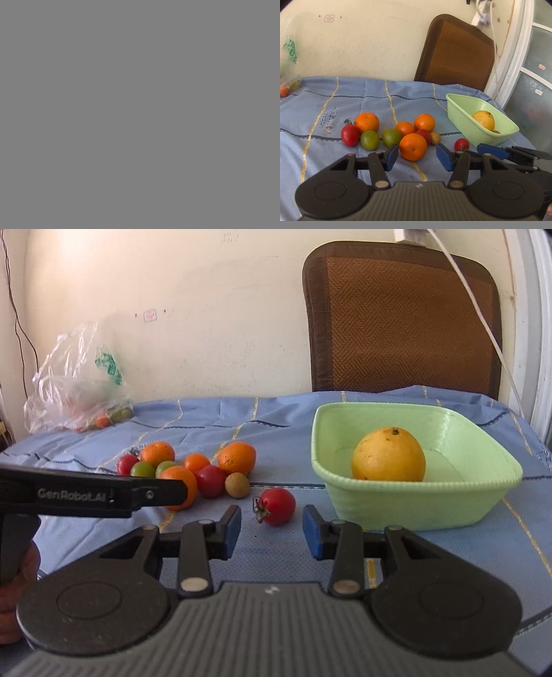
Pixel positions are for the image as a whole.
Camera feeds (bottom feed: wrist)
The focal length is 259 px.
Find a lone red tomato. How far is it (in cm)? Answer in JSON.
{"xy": [276, 506], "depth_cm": 17.8}
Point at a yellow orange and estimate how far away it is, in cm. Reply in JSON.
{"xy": [388, 455], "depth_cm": 17.2}
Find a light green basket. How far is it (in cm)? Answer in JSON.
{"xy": [414, 491], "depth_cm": 12.8}
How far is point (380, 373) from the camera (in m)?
0.389
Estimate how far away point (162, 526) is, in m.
0.190
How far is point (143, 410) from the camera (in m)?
0.515
